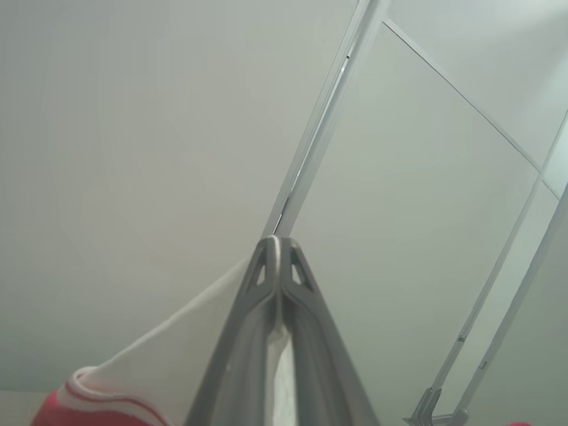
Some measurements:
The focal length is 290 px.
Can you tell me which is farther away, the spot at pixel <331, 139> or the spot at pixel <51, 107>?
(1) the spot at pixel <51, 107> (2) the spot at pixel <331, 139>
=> (2) the spot at pixel <331, 139>
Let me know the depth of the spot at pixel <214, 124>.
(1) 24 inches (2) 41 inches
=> (1) 24 inches
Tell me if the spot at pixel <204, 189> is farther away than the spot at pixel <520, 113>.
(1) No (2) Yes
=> (1) No
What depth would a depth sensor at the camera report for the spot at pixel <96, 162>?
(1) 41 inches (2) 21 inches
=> (2) 21 inches
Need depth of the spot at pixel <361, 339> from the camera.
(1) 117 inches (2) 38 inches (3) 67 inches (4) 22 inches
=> (2) 38 inches
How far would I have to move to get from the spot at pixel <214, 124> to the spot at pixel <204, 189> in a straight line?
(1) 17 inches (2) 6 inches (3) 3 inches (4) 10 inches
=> (2) 6 inches
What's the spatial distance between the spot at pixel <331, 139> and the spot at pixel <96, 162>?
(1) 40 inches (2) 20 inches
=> (2) 20 inches
